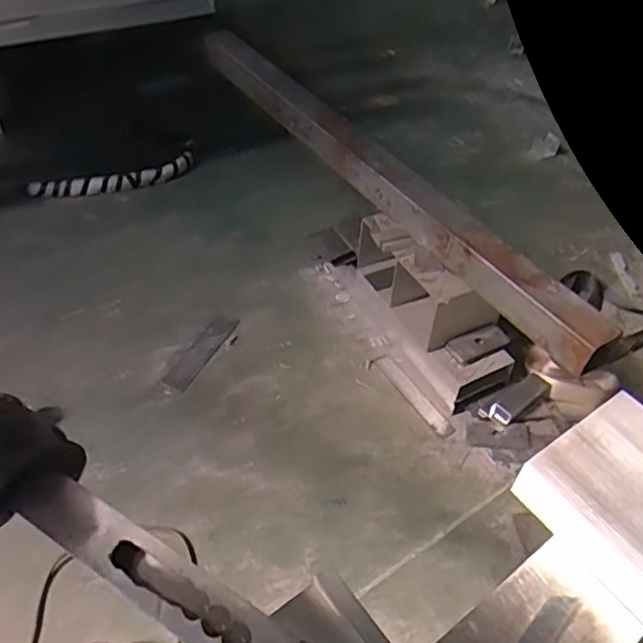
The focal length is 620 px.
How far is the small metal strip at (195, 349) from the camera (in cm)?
140.5
